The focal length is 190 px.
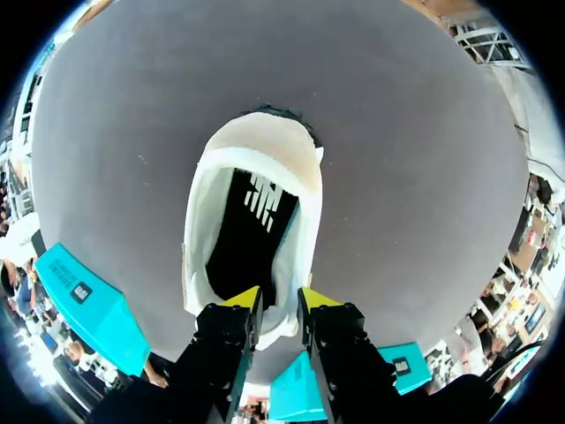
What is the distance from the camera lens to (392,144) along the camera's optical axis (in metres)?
0.166

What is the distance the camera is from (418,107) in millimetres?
146

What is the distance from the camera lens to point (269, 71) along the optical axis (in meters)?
0.143

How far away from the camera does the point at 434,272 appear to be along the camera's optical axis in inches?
9.30

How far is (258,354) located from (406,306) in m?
0.320

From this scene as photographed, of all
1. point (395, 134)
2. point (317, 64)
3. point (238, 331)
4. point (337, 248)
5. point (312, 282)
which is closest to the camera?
point (238, 331)

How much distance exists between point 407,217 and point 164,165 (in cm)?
30.1

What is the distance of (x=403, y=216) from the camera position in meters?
0.198

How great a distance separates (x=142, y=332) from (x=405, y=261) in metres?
0.637

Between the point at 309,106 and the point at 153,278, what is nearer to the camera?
the point at 309,106

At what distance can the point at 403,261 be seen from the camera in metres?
0.224

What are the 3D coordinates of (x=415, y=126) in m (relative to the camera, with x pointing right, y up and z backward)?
(0.155, 0.103, -0.156)

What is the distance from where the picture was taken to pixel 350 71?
0.139m

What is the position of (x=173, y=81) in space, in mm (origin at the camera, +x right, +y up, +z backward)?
(-119, 150, -141)

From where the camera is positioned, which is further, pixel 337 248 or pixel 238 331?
pixel 337 248

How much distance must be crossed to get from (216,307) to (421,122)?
261 millimetres

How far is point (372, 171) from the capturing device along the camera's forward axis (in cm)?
17.9

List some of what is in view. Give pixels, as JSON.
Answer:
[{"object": "black insole", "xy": [252, 230]}]
